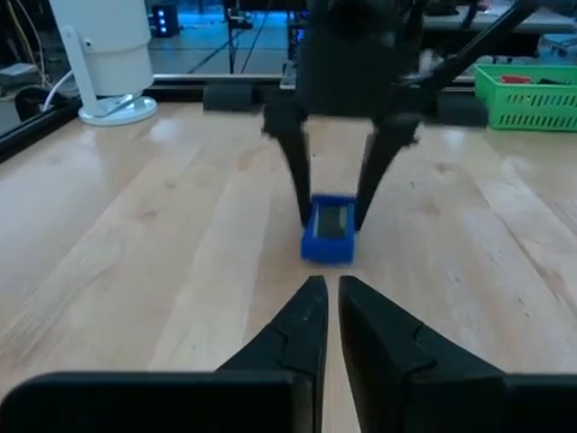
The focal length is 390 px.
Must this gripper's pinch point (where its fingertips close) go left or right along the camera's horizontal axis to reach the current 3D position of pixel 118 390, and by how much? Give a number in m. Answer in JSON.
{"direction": "left", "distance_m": 0.027}

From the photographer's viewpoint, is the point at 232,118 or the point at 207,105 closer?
the point at 207,105

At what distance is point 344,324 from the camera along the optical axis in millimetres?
96

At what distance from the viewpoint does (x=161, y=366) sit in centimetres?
20.0

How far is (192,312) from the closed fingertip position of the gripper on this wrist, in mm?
145

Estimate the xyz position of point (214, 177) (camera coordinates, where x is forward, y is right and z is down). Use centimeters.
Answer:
(37.9, -7.2, -3.8)

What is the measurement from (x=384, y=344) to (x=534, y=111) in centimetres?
50.0

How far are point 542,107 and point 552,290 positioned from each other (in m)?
0.305

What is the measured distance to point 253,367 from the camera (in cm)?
5.9

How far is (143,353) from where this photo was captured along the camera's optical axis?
0.677 feet

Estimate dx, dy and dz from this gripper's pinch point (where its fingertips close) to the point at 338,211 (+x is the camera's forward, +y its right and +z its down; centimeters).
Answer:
(16.9, 2.4, -2.4)

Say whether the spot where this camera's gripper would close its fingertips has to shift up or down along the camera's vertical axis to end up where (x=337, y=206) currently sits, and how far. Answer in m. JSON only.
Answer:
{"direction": "up", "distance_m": 0.028}

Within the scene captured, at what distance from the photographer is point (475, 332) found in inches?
8.46

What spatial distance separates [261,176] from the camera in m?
0.381

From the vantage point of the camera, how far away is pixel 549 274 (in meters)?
0.254

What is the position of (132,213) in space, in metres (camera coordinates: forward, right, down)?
(0.327, -0.130, -0.002)

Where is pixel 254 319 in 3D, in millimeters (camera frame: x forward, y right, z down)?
(226, -20, 60)

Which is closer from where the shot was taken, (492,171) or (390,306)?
(390,306)

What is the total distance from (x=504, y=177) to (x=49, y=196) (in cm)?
42.6

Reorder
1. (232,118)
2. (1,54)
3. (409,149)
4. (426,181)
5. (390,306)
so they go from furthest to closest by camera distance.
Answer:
(1,54) > (232,118) > (409,149) > (426,181) > (390,306)

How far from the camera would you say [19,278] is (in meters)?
0.259

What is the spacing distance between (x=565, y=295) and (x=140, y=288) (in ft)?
0.880

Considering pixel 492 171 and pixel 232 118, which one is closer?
pixel 492 171

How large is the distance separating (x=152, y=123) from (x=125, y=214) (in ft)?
0.738

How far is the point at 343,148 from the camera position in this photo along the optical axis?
17.13 inches

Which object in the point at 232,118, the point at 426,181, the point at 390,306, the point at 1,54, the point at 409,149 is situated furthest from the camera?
the point at 1,54

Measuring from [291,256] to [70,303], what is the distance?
0.143m
